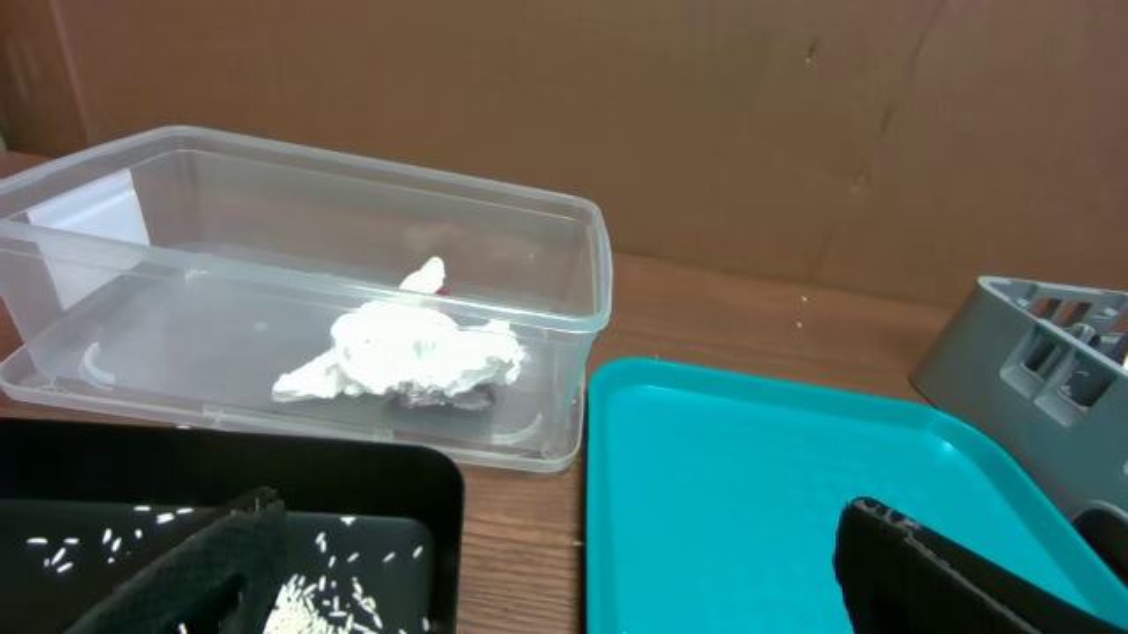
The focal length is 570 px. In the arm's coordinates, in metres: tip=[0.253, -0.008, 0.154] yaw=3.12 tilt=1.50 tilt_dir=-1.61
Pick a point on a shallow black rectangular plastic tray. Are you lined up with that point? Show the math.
Shallow black rectangular plastic tray: pixel (83, 469)
Going straight down, the gripper lands: below the image
Offset right in the image ≈ -0.186 m
Offset up in the image ≈ 0.116 m
Image right, in the arm's axes = (cos(yaw), sin(yaw)) = (cos(3.12), sin(3.12)) = (-1.000, 0.022)
Image up, in the arm's axes = (-sin(yaw), cos(yaw)) = (-0.022, -1.000)
Move = offset right × image right + offset up × image up = -0.186 × (-1.000, 0.022) + 0.116 × (-0.022, -1.000) = (0.183, -0.120) m
Goal = tip + move = (0.253, -0.008) + (0.183, -0.120) = (0.436, -0.128) m
Distance to move = √(0.183² + (-0.120)²) = 0.219 m
Lined up (within 0.02 m)? 0.219 ≥ 0.02, so no
